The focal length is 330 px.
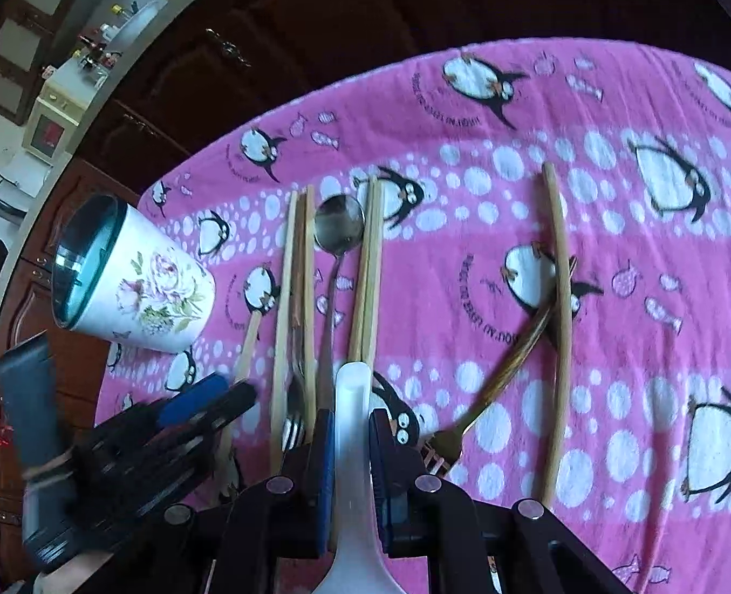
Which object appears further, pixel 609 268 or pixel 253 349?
pixel 253 349

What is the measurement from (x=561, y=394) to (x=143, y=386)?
0.355 m

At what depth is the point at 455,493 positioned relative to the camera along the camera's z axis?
0.066m

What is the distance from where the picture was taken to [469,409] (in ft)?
0.464

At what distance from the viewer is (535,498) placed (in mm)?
109

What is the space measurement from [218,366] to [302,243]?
0.373 feet

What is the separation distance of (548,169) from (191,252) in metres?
0.332

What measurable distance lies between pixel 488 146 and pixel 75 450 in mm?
273

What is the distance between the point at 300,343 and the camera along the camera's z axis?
20.0cm

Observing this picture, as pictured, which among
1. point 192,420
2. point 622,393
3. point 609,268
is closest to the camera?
point 622,393

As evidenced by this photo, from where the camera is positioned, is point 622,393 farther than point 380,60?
No

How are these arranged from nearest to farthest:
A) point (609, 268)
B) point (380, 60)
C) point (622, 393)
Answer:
point (622, 393) → point (609, 268) → point (380, 60)

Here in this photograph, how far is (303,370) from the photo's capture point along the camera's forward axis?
0.631 ft

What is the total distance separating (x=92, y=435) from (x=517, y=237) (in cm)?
28.0

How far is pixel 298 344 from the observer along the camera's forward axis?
0.661 feet

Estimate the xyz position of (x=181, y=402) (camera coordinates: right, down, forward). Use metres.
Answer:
(-0.125, 0.069, 0.193)

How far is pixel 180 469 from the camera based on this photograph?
119 millimetres

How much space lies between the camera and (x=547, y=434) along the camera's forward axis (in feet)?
0.392

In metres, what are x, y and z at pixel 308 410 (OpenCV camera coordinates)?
(-0.032, 0.064, 0.179)

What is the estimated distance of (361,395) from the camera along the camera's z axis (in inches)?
4.60

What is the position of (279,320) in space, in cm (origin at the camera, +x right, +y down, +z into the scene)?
(-5.6, 1.5, 21.0)

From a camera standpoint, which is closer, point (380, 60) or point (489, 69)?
point (489, 69)

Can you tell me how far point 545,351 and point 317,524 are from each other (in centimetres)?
12.3
